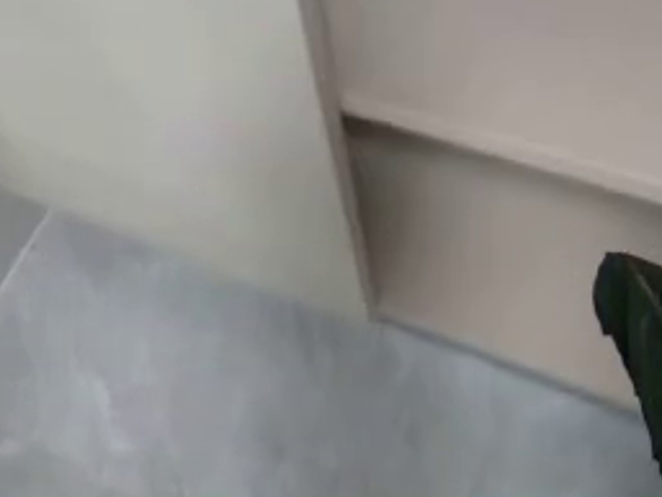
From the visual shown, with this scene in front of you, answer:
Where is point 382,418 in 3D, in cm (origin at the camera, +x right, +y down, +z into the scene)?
(4.8, 16.7, 83.8)

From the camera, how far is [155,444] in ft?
2.772

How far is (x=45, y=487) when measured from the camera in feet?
2.735

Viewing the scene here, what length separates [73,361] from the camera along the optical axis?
0.896m

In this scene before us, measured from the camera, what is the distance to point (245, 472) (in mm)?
822

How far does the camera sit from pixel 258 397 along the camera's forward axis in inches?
33.80

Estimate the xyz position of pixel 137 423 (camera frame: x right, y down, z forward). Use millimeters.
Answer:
(-202, 182, 857)

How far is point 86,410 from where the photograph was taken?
869 millimetres

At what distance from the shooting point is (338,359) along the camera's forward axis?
865mm

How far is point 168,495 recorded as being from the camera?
0.817 meters

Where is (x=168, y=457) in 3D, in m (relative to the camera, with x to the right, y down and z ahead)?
(-0.165, 0.211, 0.836)

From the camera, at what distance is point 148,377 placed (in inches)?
34.63
